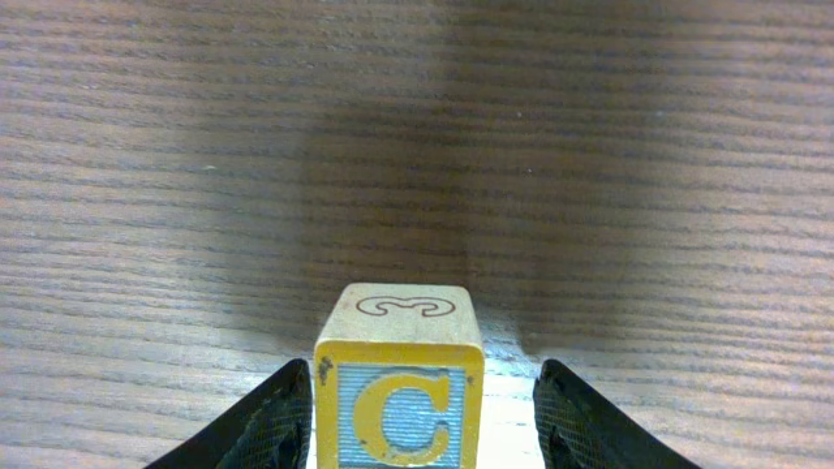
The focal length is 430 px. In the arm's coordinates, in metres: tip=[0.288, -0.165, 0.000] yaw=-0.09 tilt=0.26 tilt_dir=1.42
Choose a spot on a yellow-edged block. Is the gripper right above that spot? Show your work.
Yellow-edged block: pixel (398, 345)
Spot straight below the gripper: (416, 384)
Gap right in the picture ≈ -0.003 m
Gap up in the picture ≈ 0.019 m
Picture right, in the arm's axes = (cos(yaw), sin(yaw)) = (cos(-0.09), sin(-0.09)) = (0.996, -0.090)
Picture up, in the arm's axes = (-sin(yaw), cos(yaw)) = (0.090, 0.996)
Move = gap right × picture right + gap up × picture up = -0.003 × (0.996, -0.090) + 0.019 × (0.090, 0.996) = (-0.001, 0.019) m
Target = tip + move = (0.288, -0.165) + (-0.001, 0.019) = (0.287, -0.146) m
Length of the move = √((-0.001)² + 0.019²) = 0.019 m
Lined up (within 0.02 m)? 0.019 < 0.02, so yes
